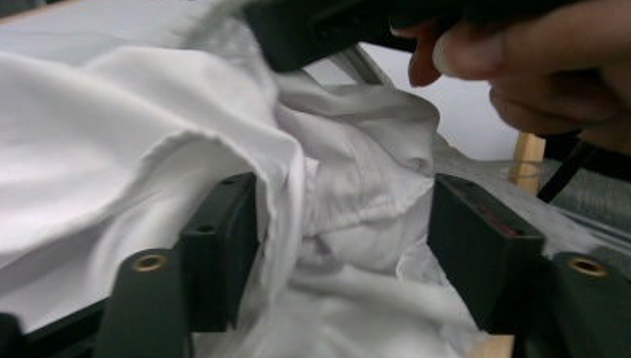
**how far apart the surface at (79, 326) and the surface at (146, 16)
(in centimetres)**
Estimated: 42.3 centimetres.

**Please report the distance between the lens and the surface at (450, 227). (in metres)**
Roughly 0.086 metres from the viewpoint.

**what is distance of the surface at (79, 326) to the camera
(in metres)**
Somewhere near 0.058 metres.

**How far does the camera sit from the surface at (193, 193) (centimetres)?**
The depth is 12.9 centimetres.

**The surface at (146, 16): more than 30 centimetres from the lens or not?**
Yes.

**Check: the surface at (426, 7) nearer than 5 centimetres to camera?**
No.

